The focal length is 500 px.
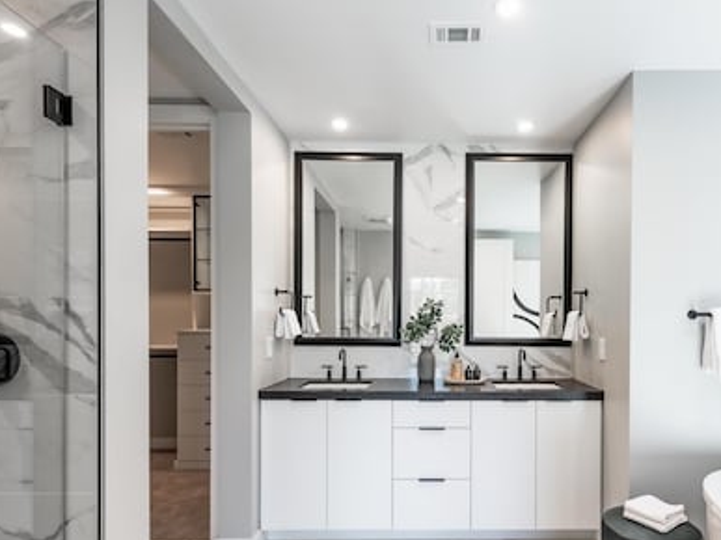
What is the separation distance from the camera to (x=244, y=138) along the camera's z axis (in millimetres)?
2875

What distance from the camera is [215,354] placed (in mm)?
2785

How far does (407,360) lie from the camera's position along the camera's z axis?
3348mm

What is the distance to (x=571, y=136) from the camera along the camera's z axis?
3.16 metres

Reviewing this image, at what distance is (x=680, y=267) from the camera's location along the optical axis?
2.18 meters

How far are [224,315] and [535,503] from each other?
2023mm

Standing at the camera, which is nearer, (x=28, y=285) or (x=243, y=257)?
(x=28, y=285)

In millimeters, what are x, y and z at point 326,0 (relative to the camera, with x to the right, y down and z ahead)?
(-103, -1001, 2025)

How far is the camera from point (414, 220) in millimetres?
3438

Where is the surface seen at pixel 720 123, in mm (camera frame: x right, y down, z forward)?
(1729, -703, 2222)

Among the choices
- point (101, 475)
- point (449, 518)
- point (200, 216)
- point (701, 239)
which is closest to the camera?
point (101, 475)

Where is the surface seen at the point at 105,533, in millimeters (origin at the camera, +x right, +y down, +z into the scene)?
(-764, 812, 1575)

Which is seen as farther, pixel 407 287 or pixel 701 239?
pixel 407 287

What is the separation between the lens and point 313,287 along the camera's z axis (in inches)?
138

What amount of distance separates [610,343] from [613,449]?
1.84ft

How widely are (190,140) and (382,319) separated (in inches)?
70.0

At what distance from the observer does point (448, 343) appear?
315cm

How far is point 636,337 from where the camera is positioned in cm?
218

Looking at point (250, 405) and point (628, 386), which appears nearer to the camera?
point (628, 386)

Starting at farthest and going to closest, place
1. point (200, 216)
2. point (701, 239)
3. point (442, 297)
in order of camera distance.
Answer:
point (200, 216) → point (442, 297) → point (701, 239)

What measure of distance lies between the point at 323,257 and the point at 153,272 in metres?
2.53

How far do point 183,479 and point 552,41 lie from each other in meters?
4.05

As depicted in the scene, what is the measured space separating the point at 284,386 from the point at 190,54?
1.81 m
